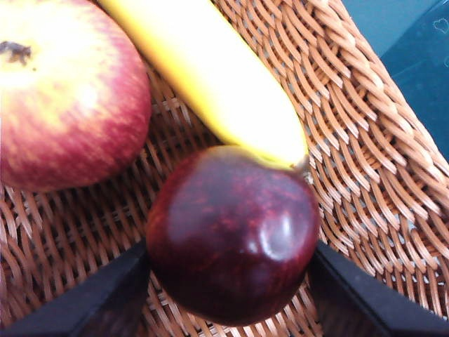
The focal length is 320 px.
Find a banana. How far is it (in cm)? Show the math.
Pixel: (211, 78)
Edges: (182, 98), (246, 44)
Span in pixels = √((246 − 182)² + (98 − 44)²) = 84 px
True span ≈ 3.7 cm
Depth = focal length × true span / span in pixels = 320 × 3.7 / 84 = 14.1 cm
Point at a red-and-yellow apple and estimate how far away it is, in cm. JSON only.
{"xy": [66, 92], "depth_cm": 9.7}
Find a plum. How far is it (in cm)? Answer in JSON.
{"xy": [233, 234], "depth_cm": 8.8}
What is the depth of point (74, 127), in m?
0.099
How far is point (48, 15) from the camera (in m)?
0.101
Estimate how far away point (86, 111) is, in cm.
10.0
